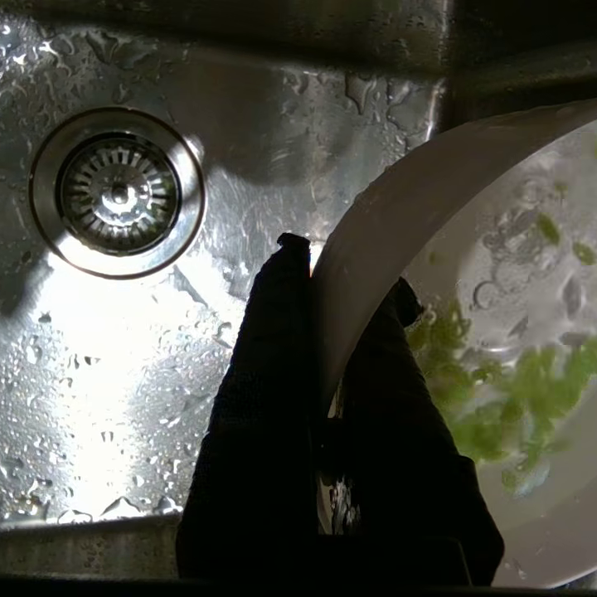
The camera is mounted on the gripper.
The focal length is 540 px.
width of the drain located at (x=117, y=191) in scene: 12 cm
